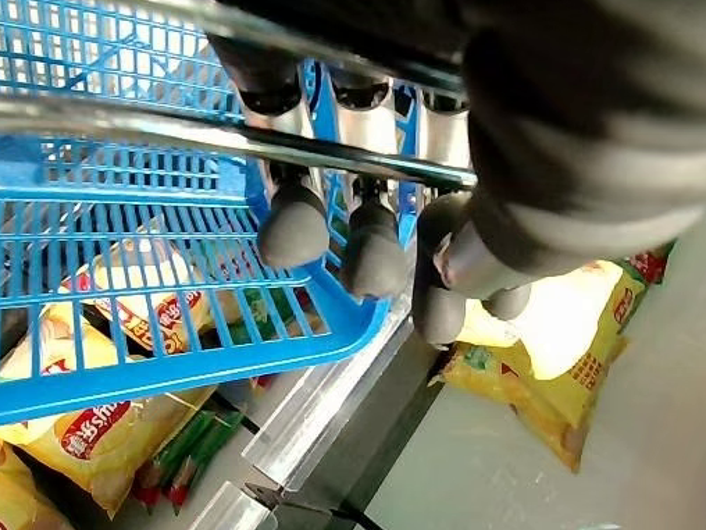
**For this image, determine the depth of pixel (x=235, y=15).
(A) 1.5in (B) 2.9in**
B

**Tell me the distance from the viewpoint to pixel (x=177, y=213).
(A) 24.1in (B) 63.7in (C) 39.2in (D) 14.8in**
D

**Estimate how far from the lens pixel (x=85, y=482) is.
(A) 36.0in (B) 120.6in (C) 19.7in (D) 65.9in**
C

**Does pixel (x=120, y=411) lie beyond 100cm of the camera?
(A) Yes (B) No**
B

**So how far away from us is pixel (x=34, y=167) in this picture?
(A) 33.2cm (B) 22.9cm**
A

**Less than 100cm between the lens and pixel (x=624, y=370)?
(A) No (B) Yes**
B

